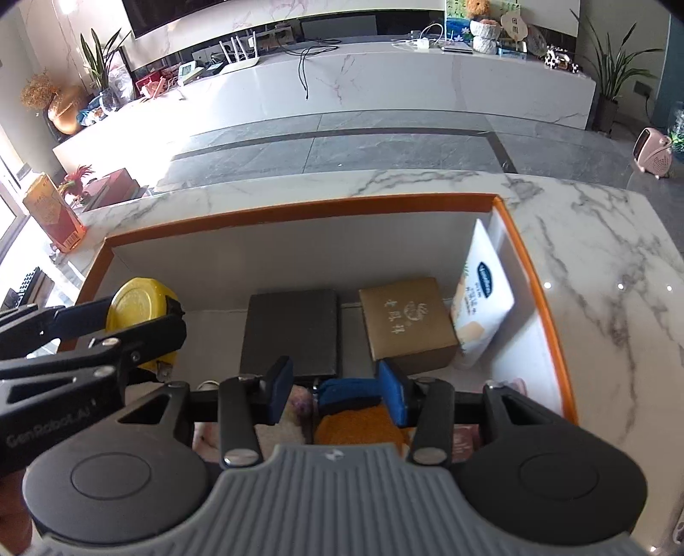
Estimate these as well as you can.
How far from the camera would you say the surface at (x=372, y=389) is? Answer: 17.6 centimeters, roughly.
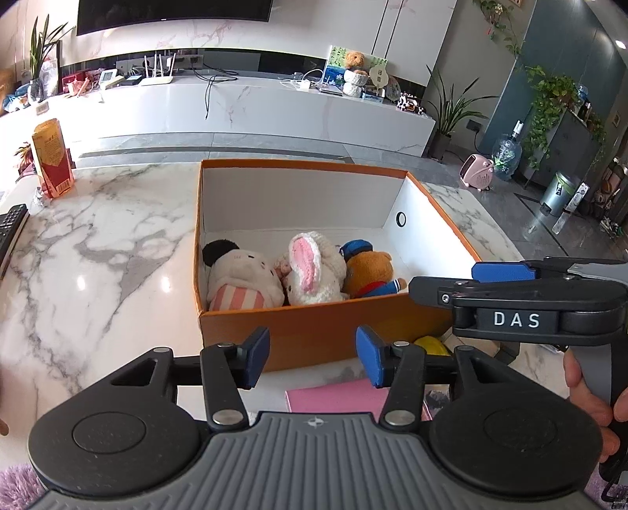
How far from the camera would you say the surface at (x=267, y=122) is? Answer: 154.6 centimeters, roughly.
